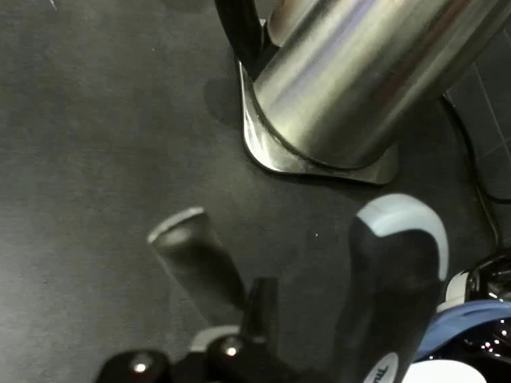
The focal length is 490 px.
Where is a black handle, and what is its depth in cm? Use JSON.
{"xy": [399, 246], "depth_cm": 16.2}
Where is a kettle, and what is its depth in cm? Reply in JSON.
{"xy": [346, 59], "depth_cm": 34.1}
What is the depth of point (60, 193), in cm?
33.8
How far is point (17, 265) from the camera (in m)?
0.309
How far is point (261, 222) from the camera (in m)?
0.411
